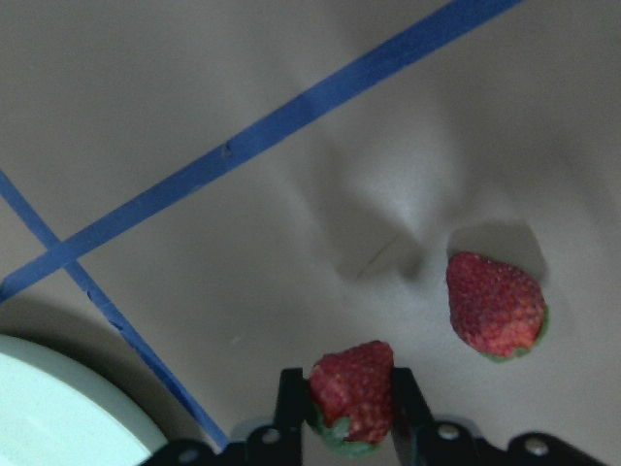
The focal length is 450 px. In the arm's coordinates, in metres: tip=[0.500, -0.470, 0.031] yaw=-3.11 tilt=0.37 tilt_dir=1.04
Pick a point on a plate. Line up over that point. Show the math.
Plate: pixel (65, 416)
Where the gripper would land: (357, 336)
Gap right in the picture: about -0.160 m
Gap up in the picture: about -0.070 m
Picture right, in the arm's axes = (cos(yaw), sin(yaw)) = (cos(-3.11), sin(-3.11)) = (-1.000, -0.032)
Picture up, in the arm's axes = (-sin(yaw), cos(yaw)) = (0.032, -1.000)
Move = gap right * picture right + gap up * picture up = -0.160 * (-1.000, -0.032) + (-0.070) * (0.032, -1.000) = (0.158, 0.075) m
Goal = tip + move = (0.500, -0.470) + (0.158, 0.075) = (0.658, -0.395) m
Length of the move = sqrt(0.158^2 + 0.075^2) = 0.175 m
Lined up already (within 0.02 m)? 0.175 >= 0.02, so no
